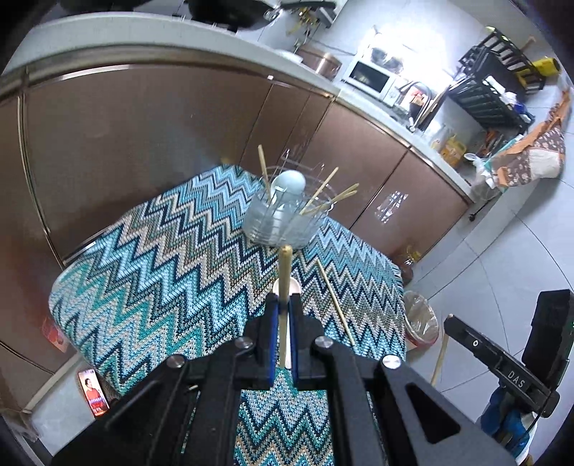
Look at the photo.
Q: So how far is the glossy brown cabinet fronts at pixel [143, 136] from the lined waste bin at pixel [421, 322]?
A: 1210 mm
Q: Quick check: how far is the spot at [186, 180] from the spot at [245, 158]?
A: 245 mm
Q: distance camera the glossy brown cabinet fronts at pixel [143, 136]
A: 282 mm
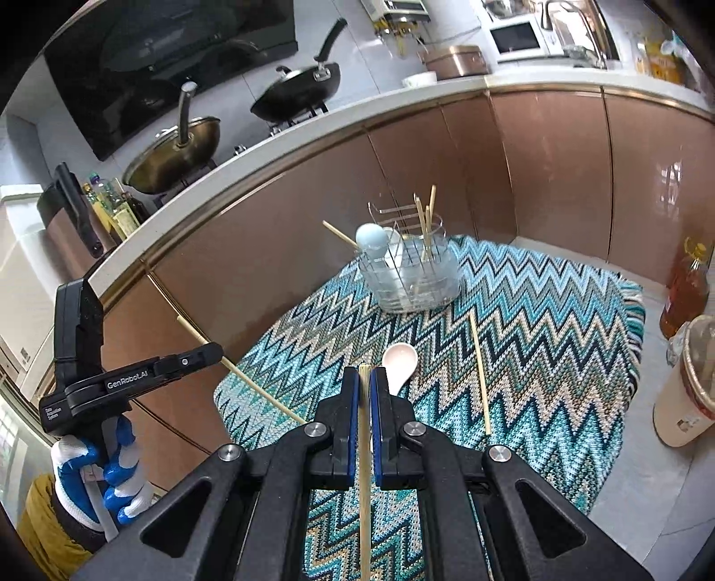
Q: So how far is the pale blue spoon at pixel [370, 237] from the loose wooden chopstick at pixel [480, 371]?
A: 228 mm
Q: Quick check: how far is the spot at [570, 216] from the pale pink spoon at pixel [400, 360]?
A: 950 mm
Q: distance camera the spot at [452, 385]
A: 316 mm
